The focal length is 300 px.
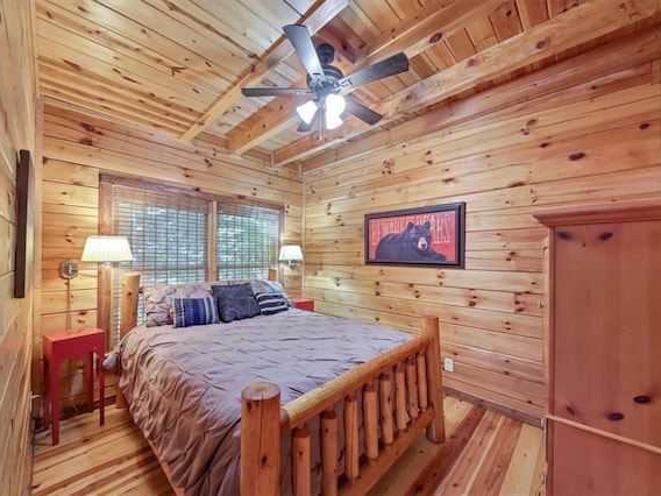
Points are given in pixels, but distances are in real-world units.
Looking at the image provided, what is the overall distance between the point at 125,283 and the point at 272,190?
2.07 metres

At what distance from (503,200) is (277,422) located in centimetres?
240

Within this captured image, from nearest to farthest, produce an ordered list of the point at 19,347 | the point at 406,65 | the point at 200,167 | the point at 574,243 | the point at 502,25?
the point at 574,243
the point at 19,347
the point at 406,65
the point at 502,25
the point at 200,167

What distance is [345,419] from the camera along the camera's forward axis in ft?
4.58

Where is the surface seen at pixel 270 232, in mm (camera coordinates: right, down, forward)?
(-820, -214, 4030)

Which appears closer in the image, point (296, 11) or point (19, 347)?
point (19, 347)

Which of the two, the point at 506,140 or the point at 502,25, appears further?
the point at 506,140

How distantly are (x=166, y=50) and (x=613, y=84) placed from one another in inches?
119

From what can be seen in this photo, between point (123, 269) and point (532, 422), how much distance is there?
12.1 feet

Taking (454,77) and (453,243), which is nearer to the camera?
(454,77)

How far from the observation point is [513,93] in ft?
8.04

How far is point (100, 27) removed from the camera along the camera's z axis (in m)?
1.78

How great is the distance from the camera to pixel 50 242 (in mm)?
2378

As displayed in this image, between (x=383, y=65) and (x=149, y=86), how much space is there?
1920 millimetres

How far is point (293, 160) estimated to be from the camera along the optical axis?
3.91 m

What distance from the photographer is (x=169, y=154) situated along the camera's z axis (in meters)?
3.08

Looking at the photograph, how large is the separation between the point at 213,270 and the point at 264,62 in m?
2.23

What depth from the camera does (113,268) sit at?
8.83 feet

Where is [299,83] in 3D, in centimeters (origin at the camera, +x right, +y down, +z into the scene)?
(-25, -131, 237)

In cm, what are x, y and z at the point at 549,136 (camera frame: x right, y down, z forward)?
(166, -85, 231)

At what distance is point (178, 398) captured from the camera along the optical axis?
1500mm

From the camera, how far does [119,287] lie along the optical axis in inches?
107

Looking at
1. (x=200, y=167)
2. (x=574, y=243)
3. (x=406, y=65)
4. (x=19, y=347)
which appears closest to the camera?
(x=574, y=243)
